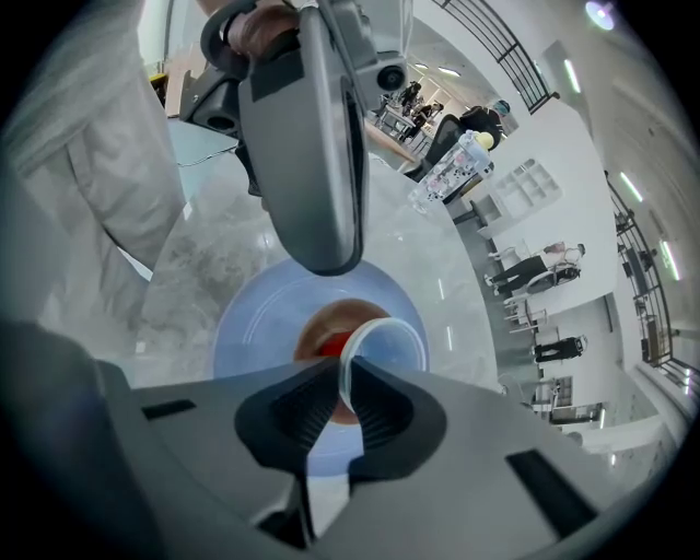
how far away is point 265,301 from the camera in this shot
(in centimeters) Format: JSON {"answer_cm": 16.8}
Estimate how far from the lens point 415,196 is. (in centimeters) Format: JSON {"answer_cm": 38.5}
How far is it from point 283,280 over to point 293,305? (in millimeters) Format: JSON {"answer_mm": 31}
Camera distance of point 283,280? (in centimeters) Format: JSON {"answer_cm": 18.1}
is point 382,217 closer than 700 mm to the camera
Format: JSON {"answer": true}
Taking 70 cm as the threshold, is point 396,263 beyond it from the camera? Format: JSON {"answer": false}
